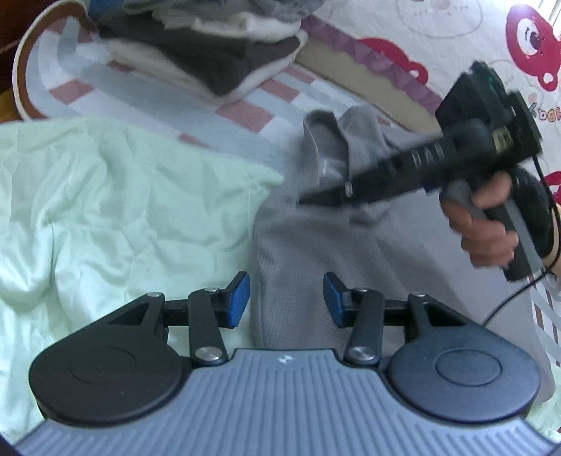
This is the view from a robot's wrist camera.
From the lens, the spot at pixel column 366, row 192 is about 16.9 centimetres away.
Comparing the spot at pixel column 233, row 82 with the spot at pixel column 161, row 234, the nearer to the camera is the spot at pixel column 161, row 234.
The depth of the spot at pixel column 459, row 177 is 15.8 centimetres.
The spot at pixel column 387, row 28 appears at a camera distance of 44.7 centimetres.
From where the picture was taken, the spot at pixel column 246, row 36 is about 25.3 centimetres away.
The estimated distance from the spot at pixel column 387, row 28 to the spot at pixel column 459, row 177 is 50.6 centimetres.
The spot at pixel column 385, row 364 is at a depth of 5.7 centimetres.
